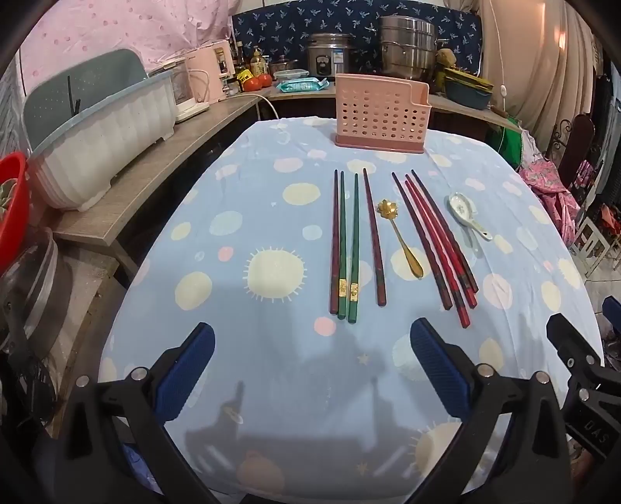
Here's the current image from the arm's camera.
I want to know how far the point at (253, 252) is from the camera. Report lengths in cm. Around 26.5 centimeters
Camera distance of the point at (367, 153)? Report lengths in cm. Around 41.0 centimeters
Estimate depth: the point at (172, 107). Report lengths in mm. Around 443 millimeters
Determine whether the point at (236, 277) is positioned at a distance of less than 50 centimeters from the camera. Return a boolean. True
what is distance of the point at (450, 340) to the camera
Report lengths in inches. Around 7.2 inches
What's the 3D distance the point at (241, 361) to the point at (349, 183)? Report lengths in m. Around 0.278 meters
